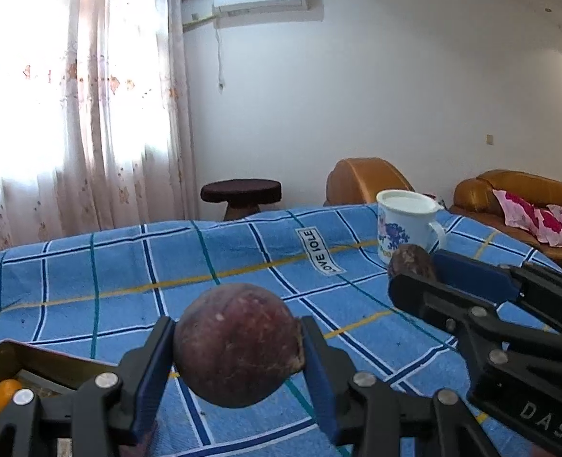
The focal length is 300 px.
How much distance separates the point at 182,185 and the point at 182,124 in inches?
20.25

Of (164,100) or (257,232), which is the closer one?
(257,232)

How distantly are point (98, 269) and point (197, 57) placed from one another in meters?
2.530

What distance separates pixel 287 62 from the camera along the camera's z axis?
2.243 meters

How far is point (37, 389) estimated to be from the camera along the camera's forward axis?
0.150 metres

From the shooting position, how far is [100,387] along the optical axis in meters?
0.061

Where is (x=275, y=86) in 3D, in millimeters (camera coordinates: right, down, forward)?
(-12, -1212, 2316)

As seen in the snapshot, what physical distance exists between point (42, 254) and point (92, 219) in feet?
3.457

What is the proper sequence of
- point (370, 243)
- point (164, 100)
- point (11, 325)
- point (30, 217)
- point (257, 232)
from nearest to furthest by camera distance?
1. point (11, 325)
2. point (257, 232)
3. point (370, 243)
4. point (30, 217)
5. point (164, 100)

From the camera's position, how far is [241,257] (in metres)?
0.390

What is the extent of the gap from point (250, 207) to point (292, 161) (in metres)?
0.645

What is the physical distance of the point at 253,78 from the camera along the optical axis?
2.299 m

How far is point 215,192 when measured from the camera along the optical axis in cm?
201.0

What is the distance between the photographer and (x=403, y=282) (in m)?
0.126

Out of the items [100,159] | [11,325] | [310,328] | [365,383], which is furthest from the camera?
[100,159]

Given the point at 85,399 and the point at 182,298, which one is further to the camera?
the point at 182,298

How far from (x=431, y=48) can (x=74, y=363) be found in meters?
3.078

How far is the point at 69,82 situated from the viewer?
95.9 centimetres

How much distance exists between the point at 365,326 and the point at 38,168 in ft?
4.263

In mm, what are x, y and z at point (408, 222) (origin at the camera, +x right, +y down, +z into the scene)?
(176, -11, 379)

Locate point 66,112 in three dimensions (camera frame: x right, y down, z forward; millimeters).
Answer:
(-942, -555, 996)

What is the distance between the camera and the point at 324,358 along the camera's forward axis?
0.088m

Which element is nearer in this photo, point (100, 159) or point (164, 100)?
point (100, 159)
